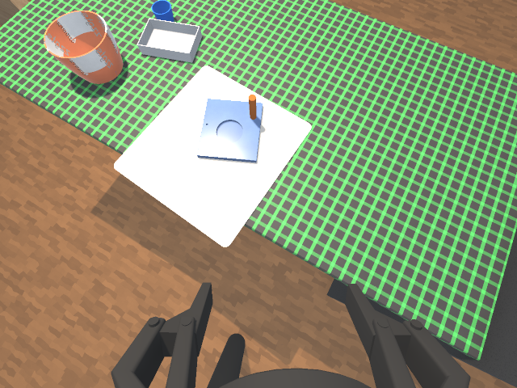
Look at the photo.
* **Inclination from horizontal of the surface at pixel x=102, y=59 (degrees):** 84°
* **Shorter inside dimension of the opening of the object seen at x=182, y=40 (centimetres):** 7.6 cm
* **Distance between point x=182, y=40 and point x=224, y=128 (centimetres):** 26.2 cm
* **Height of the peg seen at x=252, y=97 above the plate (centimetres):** 5.8 cm
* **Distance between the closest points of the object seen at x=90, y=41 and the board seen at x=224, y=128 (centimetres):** 21.1 cm
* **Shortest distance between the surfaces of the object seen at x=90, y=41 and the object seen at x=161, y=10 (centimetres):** 10.9 cm
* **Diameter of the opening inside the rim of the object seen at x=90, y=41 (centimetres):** 11.5 cm
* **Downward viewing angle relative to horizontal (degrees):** 74°
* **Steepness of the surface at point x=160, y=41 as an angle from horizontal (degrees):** 0°
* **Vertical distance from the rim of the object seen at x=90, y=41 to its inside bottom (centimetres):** 7.6 cm
